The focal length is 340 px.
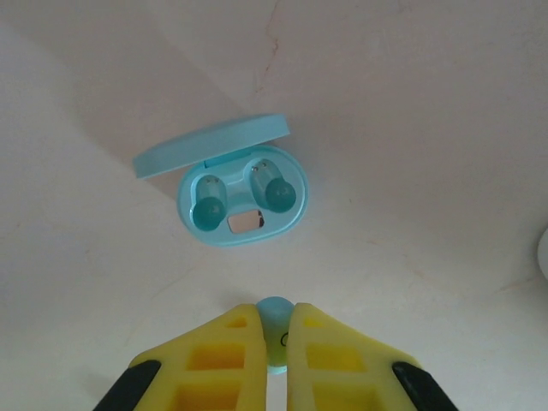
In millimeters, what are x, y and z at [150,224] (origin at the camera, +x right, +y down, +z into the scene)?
(-63, 10, 172)

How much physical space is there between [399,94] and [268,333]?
11.2cm

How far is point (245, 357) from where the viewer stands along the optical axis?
0.07 m

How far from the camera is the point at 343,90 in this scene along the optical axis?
145mm

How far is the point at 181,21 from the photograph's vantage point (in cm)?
14.9

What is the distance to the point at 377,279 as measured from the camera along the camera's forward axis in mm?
160

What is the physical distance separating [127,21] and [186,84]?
0.128 ft

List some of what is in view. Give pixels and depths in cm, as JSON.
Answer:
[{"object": "light blue earbud", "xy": [276, 318], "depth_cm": 8.6}, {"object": "light blue charging case", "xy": [241, 197], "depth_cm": 14.4}]

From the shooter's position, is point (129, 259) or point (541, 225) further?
point (129, 259)

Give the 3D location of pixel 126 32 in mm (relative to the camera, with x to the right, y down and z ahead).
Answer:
(-67, -80, 154)

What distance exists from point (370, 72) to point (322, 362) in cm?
11.8

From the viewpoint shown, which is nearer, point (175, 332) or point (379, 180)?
point (379, 180)

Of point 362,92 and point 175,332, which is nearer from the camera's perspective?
point 362,92

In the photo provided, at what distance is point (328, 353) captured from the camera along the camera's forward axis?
7.1 centimetres

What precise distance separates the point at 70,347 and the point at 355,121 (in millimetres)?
203

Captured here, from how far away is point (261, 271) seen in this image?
16.8 cm

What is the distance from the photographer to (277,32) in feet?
0.47

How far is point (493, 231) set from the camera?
0.485ft
